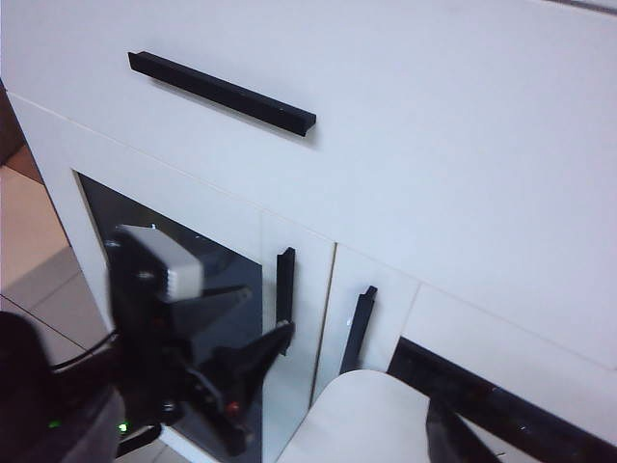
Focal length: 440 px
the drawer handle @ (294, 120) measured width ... 1.5 cm
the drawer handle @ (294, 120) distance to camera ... 27.0 cm
